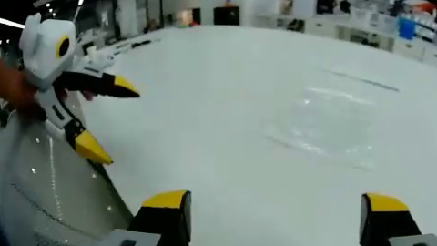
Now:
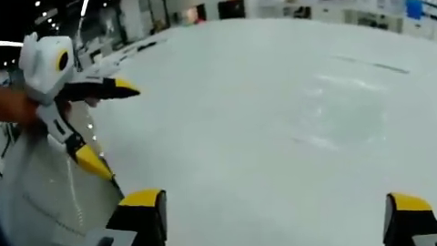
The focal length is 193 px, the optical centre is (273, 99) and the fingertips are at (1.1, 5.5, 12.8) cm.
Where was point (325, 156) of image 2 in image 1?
[313, 162]
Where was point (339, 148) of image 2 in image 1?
[326, 157]
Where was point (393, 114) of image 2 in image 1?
[381, 127]
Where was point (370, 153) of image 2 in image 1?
[356, 162]
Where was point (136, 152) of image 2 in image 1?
[129, 149]
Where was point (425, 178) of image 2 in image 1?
[407, 187]
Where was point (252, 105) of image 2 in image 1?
[245, 109]
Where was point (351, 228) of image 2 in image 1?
[335, 230]
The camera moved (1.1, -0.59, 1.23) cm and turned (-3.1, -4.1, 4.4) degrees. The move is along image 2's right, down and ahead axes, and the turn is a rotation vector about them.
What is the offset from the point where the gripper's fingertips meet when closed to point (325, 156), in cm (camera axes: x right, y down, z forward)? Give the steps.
Match in image 1: (313, 162)
Lens distortion: small
Without the rotation = (313, 162) rotated by (3.1, 4.1, -4.4) degrees = (331, 148)
Disparity in y = 148 − 156 = -8 px, too small to triangulate
Depth ≈ 23.4 cm
Right of the camera ≈ 6.6 cm
Down from the camera ≈ 7.3 cm
From the fingertips = (right, down, depth) − fingertips = (6.6, 7.3, 23.4) − (1.1, 5.5, 12.8) = (5.5, 1.8, 10.6) cm
Between the fingers? no
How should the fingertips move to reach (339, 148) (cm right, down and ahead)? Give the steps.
Match in image 1: (326, 157)
Lens distortion: small
Without the rotation = (326, 157) rotated by (3.1, 4.1, -4.4) degrees = (344, 142)
Disparity in y = 142 − 148 = -6 px, too small to triangulate
Depth ≈ 24.2 cm
Right of the camera ≈ 8.7 cm
Down from the camera ≈ 6.6 cm
From the fingertips = (right, down, depth) − fingertips = (8.7, 6.6, 24.2) − (1.1, 5.5, 12.8) = (7.6, 1.1, 11.4) cm
Between the fingers? no
